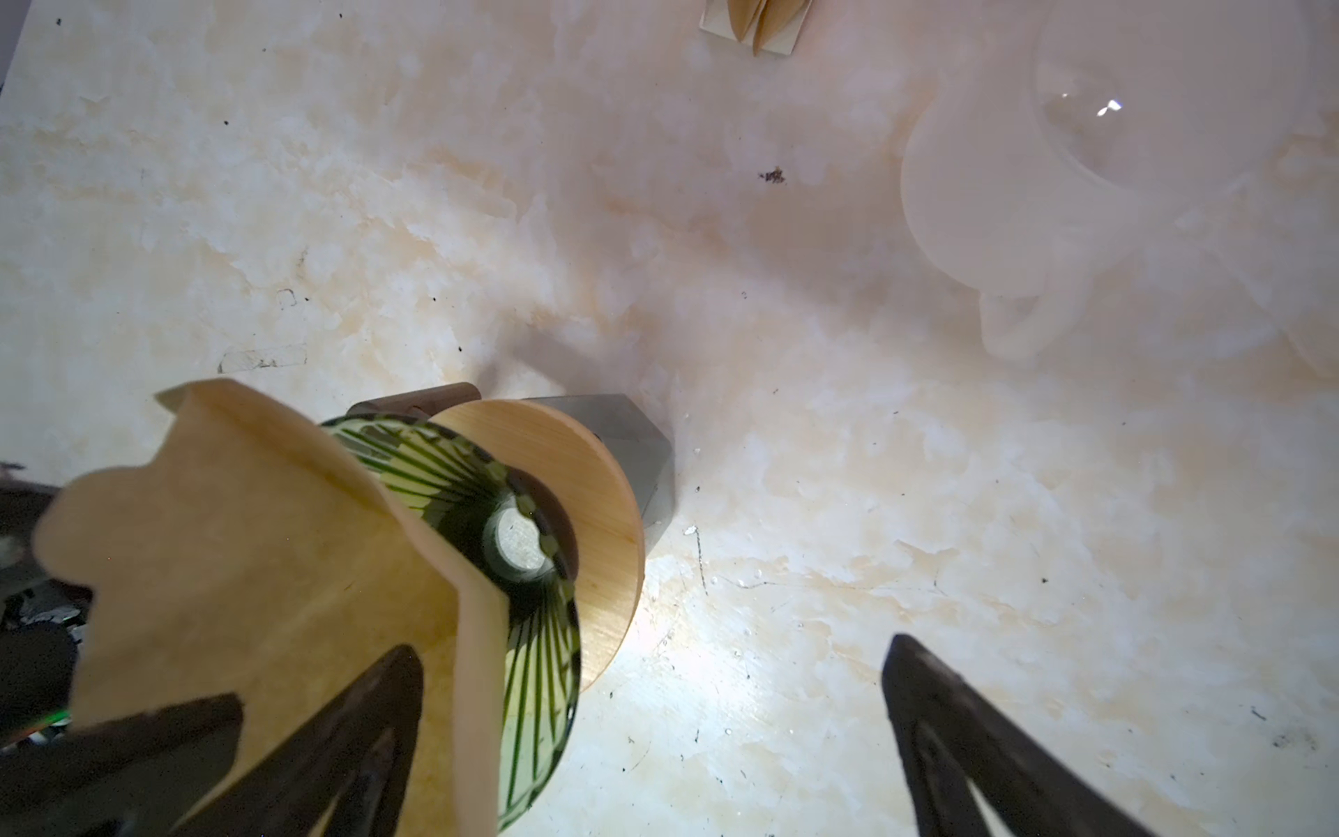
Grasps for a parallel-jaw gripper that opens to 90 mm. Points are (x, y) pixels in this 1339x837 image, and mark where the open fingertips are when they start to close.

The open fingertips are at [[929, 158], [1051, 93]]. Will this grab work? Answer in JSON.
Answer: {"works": true}

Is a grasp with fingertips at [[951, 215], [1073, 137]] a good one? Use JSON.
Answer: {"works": true}

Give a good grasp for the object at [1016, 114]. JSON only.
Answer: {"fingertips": [[946, 207], [1084, 152]]}

